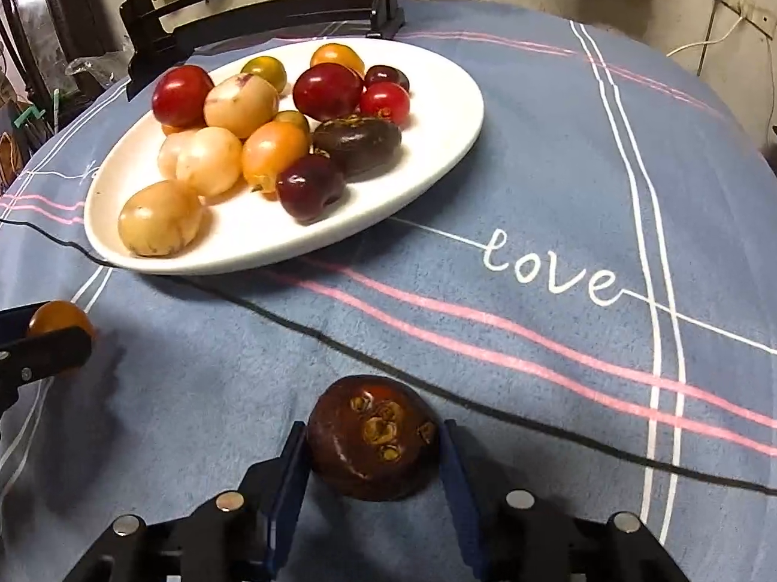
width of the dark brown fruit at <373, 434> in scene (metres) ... 0.041
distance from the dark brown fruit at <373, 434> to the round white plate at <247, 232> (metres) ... 0.120
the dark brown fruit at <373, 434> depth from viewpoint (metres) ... 0.109
